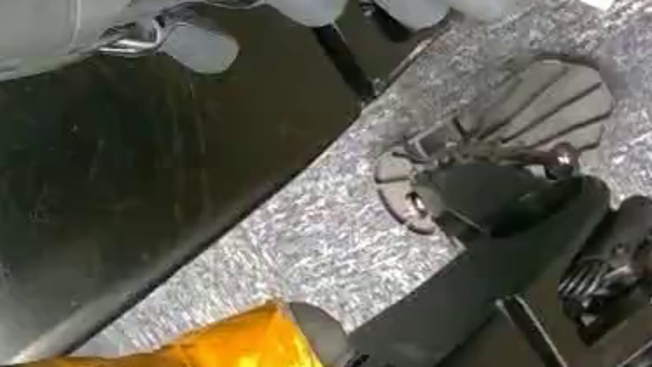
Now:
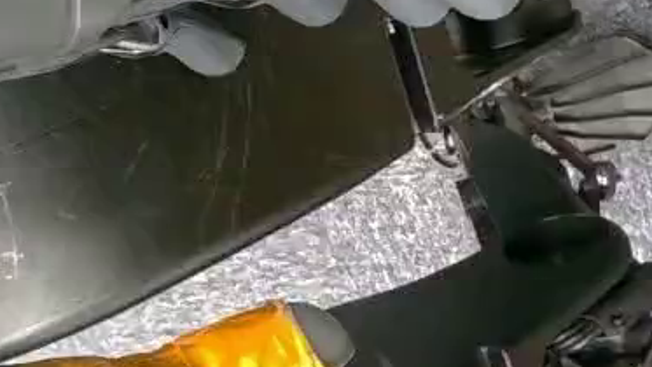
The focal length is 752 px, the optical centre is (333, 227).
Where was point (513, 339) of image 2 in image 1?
[522, 287]
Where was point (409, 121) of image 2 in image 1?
[352, 92]
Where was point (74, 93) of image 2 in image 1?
[25, 106]
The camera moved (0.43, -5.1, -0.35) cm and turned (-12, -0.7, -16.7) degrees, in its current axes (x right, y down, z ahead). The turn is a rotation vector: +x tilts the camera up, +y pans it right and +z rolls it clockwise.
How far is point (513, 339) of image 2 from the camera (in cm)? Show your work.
Same point in image 1: (522, 287)
Lens distortion: small
Without the rotation = (522, 287) rotated by (12, 0.7, 16.7) degrees = (529, 184)
Disparity in y = 184 - 339 = -155 px
Pixels from centre = 184 - 227 = -43 px
Depth = (focal length * move down - pixels from centre * move ahead) / disparity = (752 * (-5.1) - (-43) * (-0.35)) / (-155) = (-3835.2 - 15.05) / (-155) = -3850.25 / (-155) = 24.8 cm
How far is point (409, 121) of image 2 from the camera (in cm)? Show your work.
Same point in image 1: (352, 92)
Lens distortion: small
Without the rotation = (352, 92) rotated by (12, 0.7, 16.7) degrees = (427, -64)
Disparity in y = -64 - 121 = -185 px
Pixels from centre = -64 - 227 = -291 px
Depth = (focal length * move down - pixels from centre * move ahead) / disparity = (752 * (-5.1) - (-291) * (-0.35)) / (-185) = (-3835.2 - 101.85) / (-185) = -3937.05 / (-185) = 21.3 cm
